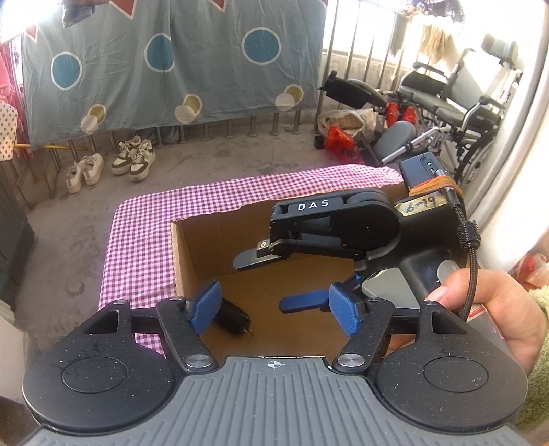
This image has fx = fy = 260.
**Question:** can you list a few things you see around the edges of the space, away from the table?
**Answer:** shoes, folded wheelchair, hanging curtain, railing

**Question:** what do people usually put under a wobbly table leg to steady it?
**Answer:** a folded piece of paper

**Question:** Camera-wise, the spot at (x=280, y=29) or the brown cardboard box seen at (x=206, y=247), which is closer? Answer in a sentence.
**Answer:** The brown cardboard box seen at (x=206, y=247) is the nearer one.

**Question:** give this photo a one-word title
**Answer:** balcony

**Question:** How far apart are the open cardboard box seen at (x=178, y=261) and the spot at (x=122, y=342) in real space, point to point? Answer in a sentence.
**Answer:** I get 5.4 inches.

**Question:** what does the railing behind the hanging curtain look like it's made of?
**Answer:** metal bars

**Question:** how far behind the open cardboard box seen at (x=178, y=261), depth-wise, is the checked cloth seen at (x=144, y=240)? Tell me briefly.
**Answer:** 5.5 inches more distance.

